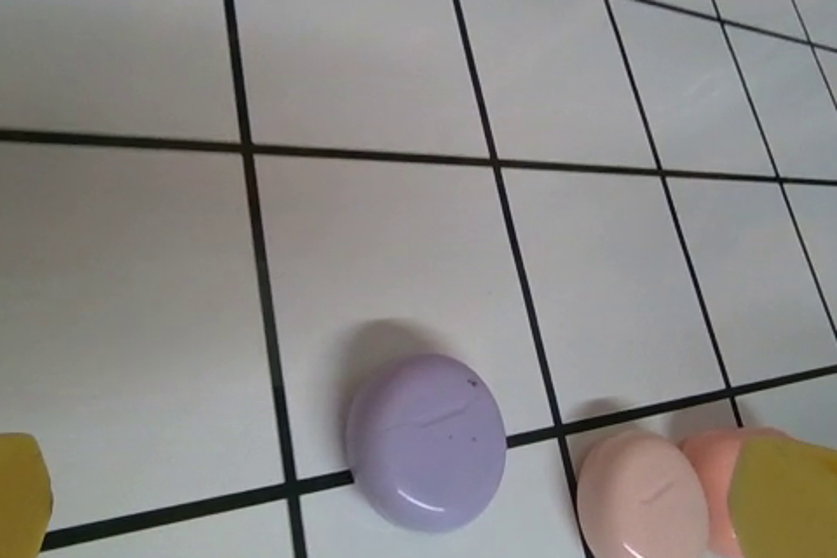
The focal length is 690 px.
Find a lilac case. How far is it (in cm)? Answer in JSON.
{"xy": [426, 438], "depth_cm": 19.0}
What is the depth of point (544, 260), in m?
0.261
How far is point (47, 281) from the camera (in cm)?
17.2
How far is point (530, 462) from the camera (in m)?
0.226
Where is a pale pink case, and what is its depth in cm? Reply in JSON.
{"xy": [642, 504], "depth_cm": 21.7}
